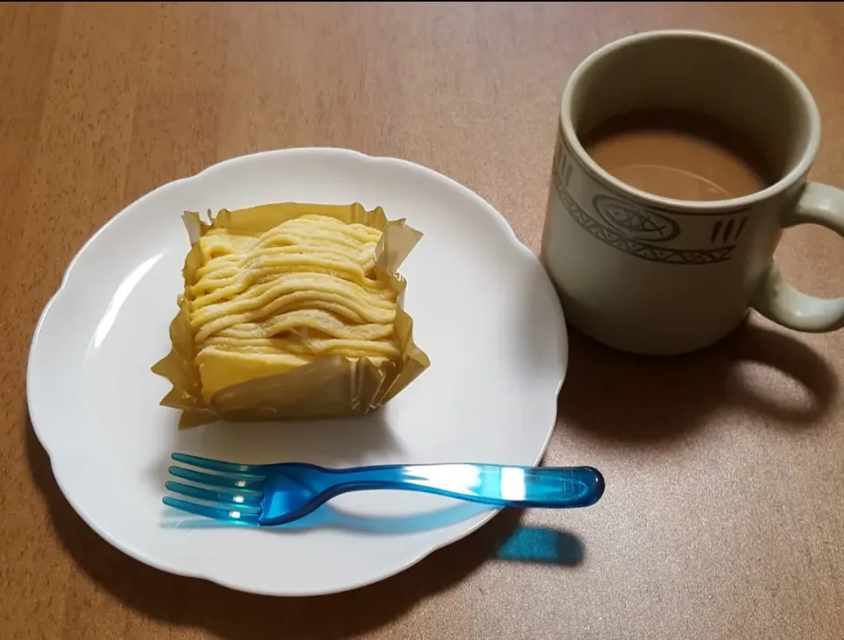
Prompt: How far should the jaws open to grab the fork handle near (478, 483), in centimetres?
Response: 1.2 cm.

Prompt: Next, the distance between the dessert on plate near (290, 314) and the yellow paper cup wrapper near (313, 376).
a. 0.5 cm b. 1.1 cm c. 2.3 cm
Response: c.

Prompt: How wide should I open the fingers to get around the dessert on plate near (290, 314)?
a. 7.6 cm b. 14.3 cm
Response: a.

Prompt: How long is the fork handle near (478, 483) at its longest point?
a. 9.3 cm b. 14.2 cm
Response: a.

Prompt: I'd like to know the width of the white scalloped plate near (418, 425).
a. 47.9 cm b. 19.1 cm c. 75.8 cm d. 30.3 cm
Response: b.

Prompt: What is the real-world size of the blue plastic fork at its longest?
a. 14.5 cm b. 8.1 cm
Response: a.

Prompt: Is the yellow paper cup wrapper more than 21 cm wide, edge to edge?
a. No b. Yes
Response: a.

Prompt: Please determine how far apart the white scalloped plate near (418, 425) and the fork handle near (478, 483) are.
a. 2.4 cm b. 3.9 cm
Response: b.

